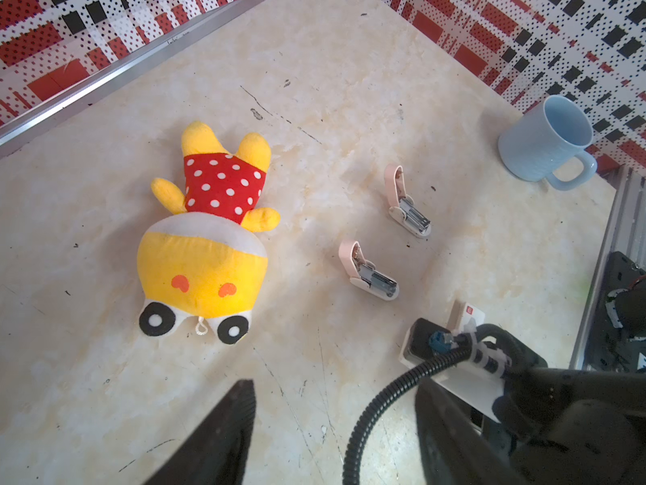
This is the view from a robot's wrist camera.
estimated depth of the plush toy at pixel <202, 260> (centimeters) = 25
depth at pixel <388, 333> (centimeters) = 34
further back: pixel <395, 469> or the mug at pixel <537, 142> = mug at pixel <537, 142>
